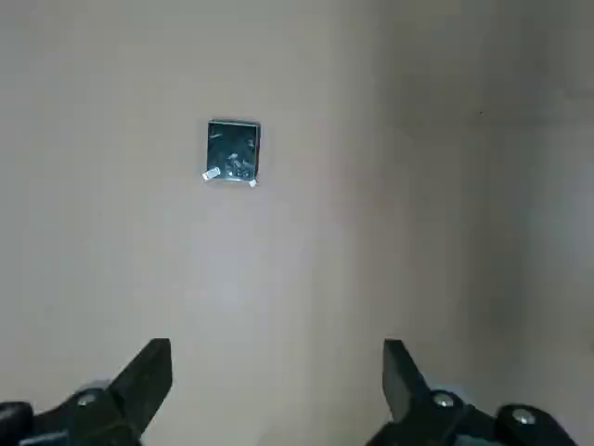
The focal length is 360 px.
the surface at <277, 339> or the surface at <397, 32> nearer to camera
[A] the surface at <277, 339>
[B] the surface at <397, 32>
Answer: B
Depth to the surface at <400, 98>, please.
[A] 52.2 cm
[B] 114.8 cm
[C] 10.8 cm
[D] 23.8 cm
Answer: A
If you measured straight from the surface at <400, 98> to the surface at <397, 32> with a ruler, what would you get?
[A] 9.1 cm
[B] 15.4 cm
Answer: A
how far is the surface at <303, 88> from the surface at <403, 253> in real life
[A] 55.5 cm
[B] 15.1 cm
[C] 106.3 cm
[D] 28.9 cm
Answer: D
